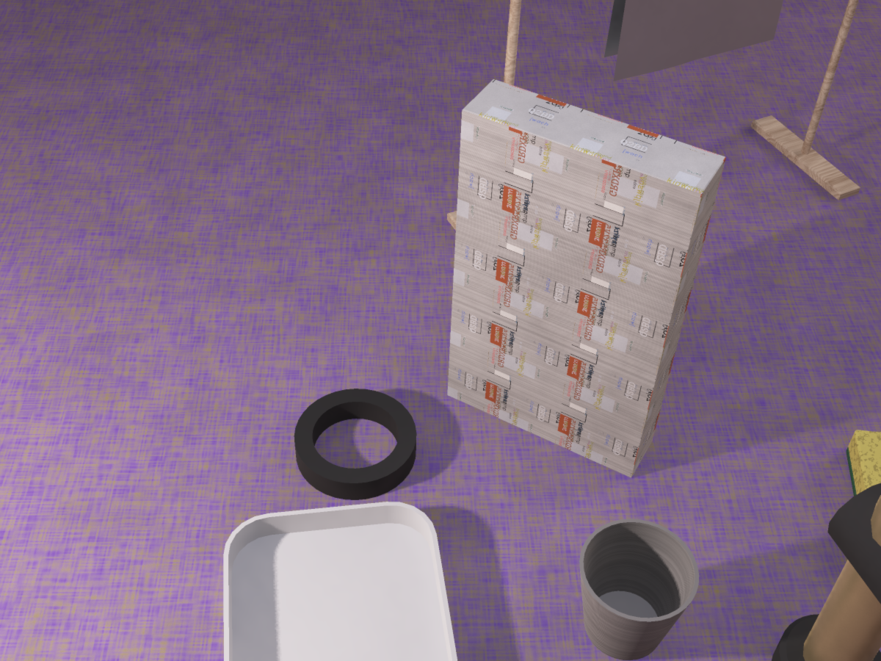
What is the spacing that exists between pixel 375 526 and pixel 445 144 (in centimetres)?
55.5

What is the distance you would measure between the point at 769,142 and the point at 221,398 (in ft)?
2.433

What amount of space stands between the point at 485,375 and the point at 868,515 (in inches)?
14.86

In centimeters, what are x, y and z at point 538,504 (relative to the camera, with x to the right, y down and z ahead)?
(8.5, 15.1, 95.9)

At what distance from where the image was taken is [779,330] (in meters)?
1.119

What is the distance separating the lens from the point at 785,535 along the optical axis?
0.944m

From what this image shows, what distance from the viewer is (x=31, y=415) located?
1012 millimetres

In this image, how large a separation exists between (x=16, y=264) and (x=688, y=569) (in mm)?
748

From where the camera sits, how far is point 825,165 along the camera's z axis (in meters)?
1.299

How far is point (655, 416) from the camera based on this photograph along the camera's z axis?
97.3cm

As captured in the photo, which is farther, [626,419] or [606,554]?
[626,419]

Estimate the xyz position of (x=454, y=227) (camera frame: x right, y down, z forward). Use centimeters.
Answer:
(1.5, -11.3, 121.3)

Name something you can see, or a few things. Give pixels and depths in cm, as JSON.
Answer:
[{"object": "cup", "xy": [634, 586], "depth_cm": 89.0}]

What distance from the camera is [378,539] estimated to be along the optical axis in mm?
925

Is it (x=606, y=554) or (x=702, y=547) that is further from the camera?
(x=702, y=547)

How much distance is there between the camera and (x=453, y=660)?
822 mm

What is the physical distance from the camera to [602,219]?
2.673 ft

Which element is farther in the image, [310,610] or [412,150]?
[412,150]
